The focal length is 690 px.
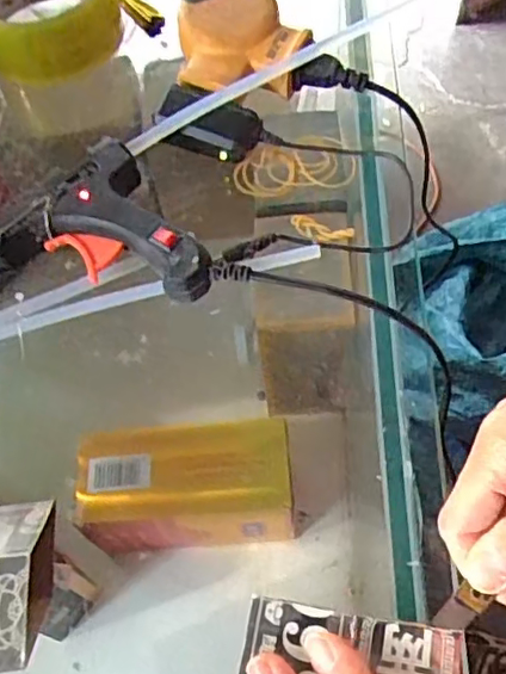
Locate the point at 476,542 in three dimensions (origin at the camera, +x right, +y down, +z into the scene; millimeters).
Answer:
(86, 79, 259)

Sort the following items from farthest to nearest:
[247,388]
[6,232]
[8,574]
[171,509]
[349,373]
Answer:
[247,388]
[349,373]
[171,509]
[6,232]
[8,574]

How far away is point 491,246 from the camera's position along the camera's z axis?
112.2cm

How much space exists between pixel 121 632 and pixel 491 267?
85.3cm

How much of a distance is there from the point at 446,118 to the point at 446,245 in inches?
20.94

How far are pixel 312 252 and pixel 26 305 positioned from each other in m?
0.144

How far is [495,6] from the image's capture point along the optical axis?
1.618 metres

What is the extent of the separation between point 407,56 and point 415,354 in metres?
1.409

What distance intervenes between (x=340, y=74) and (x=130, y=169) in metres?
0.132

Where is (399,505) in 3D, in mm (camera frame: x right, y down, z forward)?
(63, 72, 289)

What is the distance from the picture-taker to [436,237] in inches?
45.31

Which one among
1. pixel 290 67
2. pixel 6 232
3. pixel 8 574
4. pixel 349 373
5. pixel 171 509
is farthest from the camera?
pixel 349 373

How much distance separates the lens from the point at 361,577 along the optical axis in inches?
19.31

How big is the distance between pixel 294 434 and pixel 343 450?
0.041 m

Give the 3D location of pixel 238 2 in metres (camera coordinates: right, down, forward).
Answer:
(-0.008, -0.184, 0.397)

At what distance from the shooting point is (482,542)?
10.10 inches

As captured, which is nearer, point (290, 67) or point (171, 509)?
point (290, 67)

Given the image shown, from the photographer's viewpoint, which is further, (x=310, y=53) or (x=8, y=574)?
(x=310, y=53)

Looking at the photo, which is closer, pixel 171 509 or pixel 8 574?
pixel 8 574

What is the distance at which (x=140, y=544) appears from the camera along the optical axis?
495 millimetres

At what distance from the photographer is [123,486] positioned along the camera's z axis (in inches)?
17.71

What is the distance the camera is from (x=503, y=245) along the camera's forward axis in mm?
1124

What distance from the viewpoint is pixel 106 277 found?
1.159ft
